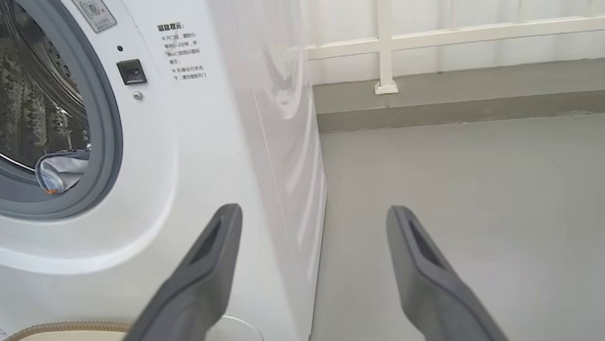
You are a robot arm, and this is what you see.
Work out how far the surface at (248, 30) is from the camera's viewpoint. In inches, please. roughly 14.1 in
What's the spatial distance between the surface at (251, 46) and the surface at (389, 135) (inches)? roughly 30.6 in
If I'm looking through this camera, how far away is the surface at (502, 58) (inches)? roughly 47.6 in
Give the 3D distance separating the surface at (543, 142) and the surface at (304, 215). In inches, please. roughly 27.5 in
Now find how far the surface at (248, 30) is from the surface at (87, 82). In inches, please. roughly 6.1 in
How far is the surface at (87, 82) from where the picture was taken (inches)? roughly 13.4 in
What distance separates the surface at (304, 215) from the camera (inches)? roughly 23.1 in
